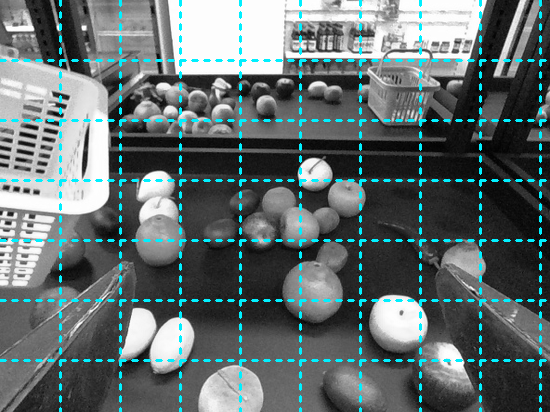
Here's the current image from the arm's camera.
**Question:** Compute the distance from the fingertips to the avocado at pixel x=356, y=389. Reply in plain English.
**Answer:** I'd put it at 44.0 cm.

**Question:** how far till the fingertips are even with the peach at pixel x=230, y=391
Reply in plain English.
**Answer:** Close to 18.8 cm.

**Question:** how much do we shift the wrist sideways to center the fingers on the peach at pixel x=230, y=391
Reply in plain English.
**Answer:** Estimate: 3.5 cm to the left.

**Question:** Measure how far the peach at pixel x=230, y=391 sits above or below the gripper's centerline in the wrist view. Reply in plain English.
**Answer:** Approximately 35.8 cm down.

